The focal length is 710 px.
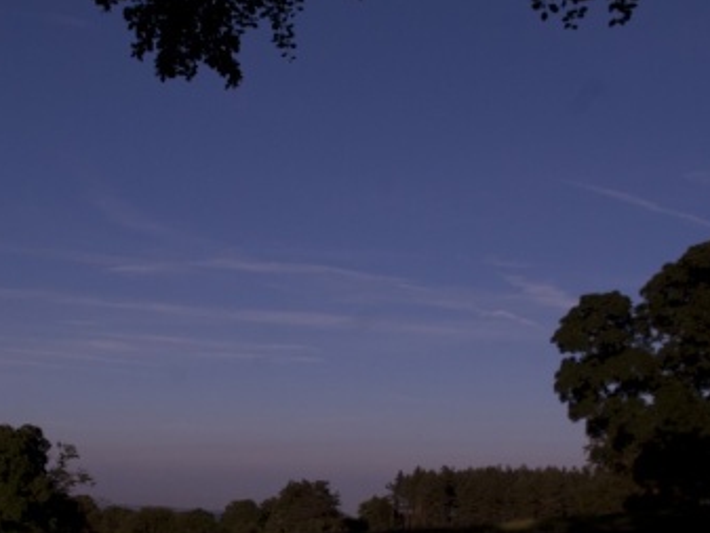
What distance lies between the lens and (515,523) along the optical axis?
44.6 feet

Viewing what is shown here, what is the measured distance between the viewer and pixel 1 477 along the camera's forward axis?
58.4 meters

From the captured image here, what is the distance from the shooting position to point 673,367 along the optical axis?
38.0 metres

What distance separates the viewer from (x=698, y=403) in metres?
36.0

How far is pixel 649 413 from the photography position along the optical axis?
119 feet
